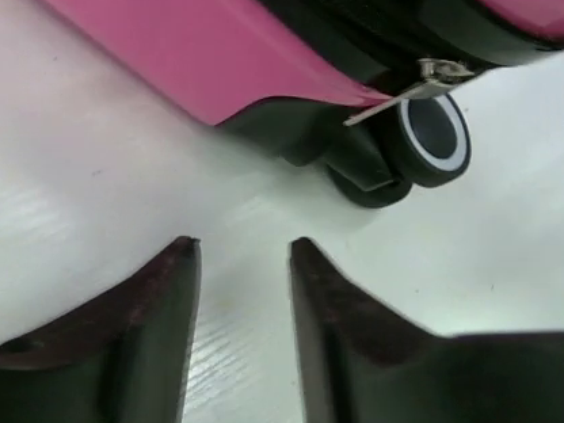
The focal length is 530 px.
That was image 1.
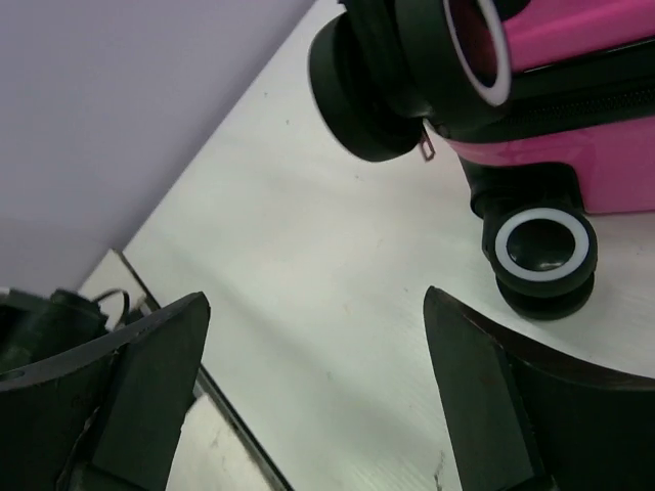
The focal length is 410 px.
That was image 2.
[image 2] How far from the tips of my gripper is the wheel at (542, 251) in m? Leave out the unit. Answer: 0.128
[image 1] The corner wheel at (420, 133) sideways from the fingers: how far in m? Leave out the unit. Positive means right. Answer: +0.074
